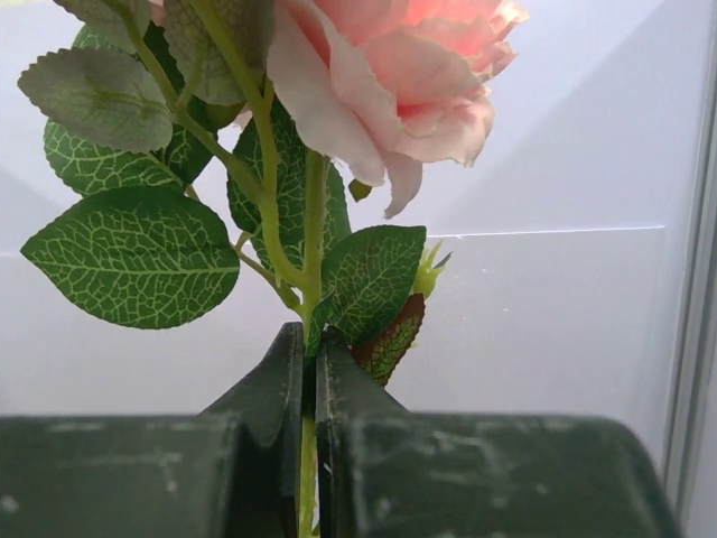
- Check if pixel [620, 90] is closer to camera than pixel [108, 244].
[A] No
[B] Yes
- A
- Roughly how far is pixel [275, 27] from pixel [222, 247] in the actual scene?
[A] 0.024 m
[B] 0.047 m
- B
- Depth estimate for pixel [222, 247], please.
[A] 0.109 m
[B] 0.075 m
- A
